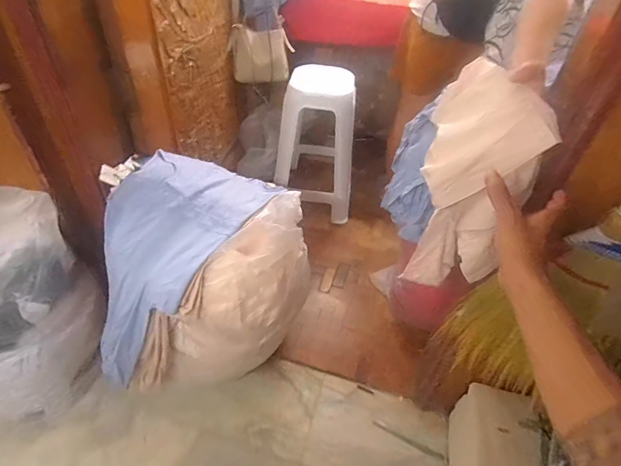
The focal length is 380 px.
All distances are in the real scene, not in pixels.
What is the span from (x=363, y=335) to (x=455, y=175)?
878mm

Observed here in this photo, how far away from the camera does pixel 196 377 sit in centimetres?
120.5

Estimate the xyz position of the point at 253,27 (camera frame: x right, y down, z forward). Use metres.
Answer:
(-0.244, -0.876, 1.613)

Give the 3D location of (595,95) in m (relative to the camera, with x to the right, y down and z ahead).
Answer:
(0.404, -0.195, 0.534)

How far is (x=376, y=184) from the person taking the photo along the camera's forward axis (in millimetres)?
1928

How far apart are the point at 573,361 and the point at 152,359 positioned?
3.193ft

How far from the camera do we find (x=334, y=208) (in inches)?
70.42

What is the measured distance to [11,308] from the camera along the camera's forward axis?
0.880m

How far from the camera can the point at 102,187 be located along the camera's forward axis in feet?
3.330

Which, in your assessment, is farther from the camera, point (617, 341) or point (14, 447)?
point (14, 447)

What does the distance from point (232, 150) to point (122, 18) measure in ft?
3.296

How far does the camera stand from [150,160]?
1066 mm

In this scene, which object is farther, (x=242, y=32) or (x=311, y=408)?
(x=242, y=32)

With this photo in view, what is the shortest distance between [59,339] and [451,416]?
1.135 m

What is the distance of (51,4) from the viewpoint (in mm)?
749

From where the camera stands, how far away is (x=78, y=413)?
108.5 centimetres

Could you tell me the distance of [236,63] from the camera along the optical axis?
1.657m

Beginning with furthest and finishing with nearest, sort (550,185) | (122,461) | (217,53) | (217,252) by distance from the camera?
(217,53)
(122,461)
(217,252)
(550,185)

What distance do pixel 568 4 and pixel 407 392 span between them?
1.145 m

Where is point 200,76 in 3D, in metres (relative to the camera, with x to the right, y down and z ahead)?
(-0.401, -0.571, 1.384)

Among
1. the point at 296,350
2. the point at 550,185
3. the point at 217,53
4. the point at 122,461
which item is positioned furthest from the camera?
the point at 217,53

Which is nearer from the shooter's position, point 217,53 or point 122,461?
point 122,461

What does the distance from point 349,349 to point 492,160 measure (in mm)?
939
